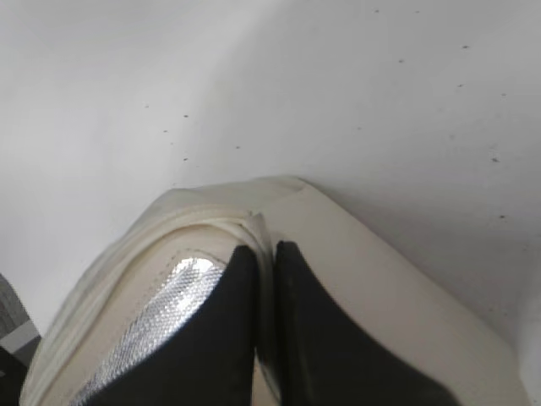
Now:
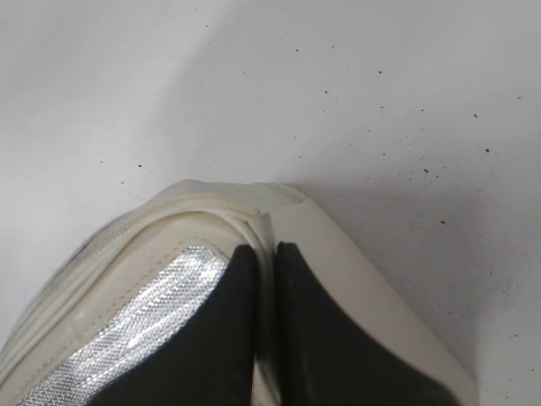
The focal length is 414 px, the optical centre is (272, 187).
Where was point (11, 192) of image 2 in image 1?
[33, 133]
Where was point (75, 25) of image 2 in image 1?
out of view
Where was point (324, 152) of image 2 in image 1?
[367, 130]
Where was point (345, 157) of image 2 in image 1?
[389, 138]
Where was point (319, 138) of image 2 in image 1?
[364, 115]
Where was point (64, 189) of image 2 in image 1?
[89, 136]
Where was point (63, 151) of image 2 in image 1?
[91, 97]
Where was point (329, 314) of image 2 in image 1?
on the gripper
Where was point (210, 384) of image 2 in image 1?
on the gripper
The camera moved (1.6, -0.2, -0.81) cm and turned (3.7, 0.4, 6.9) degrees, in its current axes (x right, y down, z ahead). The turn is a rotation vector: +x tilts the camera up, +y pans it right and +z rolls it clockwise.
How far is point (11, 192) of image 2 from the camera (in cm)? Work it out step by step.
Same point in image 1: (33, 133)
Lens distortion: small
Without the rotation = (33, 133) rotated by (-3.7, -0.4, -6.9) degrees = (27, 189)
Disparity in x = 27 - 11 = 16 px
Pixels from centre = 27 - 272 = -245 px
Depth = (focal length * move right - pixels from centre * move ahead) / disparity = (414 * 1.6 - (-245) * (-0.81)) / 16 = (662.4 - 198.45) / 16 = 463.95 / 16 = 29.0 cm
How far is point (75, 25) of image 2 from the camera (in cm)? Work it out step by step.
Same point in image 1: out of view, so can't triangulate
Estimated depth: about 26.7 cm
